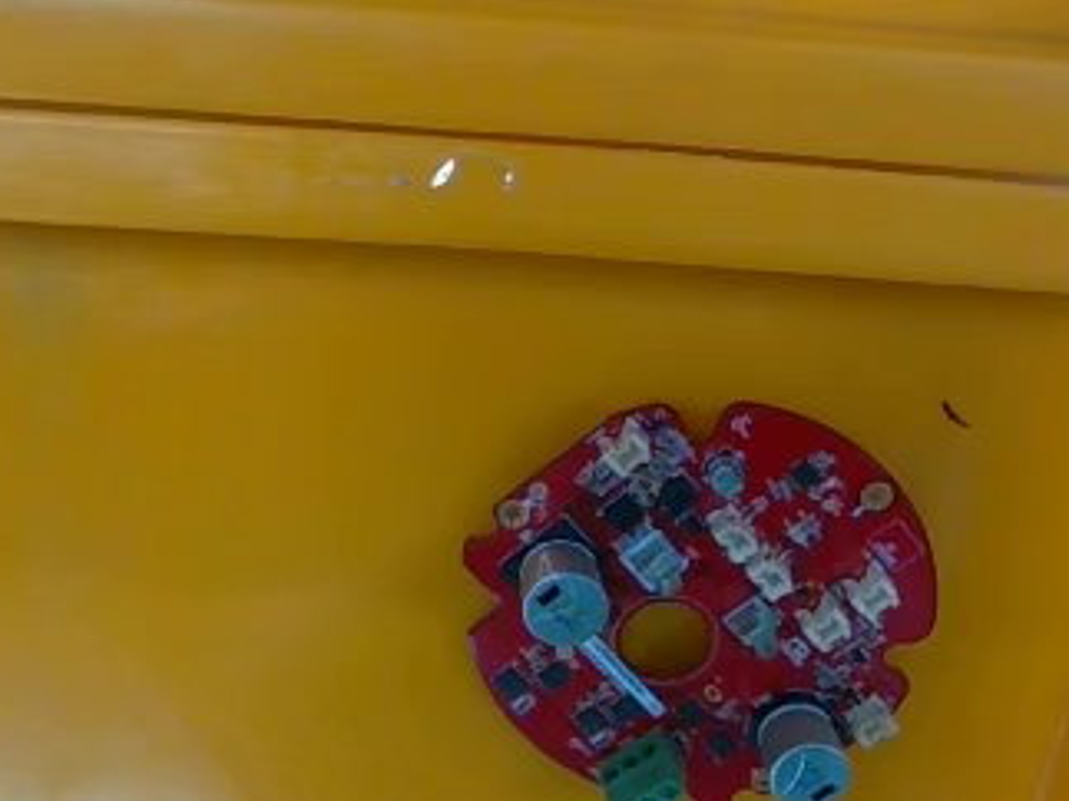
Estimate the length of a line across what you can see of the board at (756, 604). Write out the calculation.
Physical size ~ 9.2 cm
Endpoints: (472, 631), (937, 588)
Size in the image = sqrt((937 - 472)**2 + (631 - 588)**2) = 467 px
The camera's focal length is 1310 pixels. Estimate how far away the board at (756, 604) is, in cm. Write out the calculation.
Distance from the camera = focal length * physical size / size in the image = 1310 * 9.2 / 467 = 25.8 cm
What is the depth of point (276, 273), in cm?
24.6
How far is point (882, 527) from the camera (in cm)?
25.1
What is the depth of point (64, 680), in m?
0.274
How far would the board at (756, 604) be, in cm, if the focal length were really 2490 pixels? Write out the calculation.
Distance from the camera = focal length * physical size / size in the image = 2490 * 9.2 / 467 = 49.1 cm
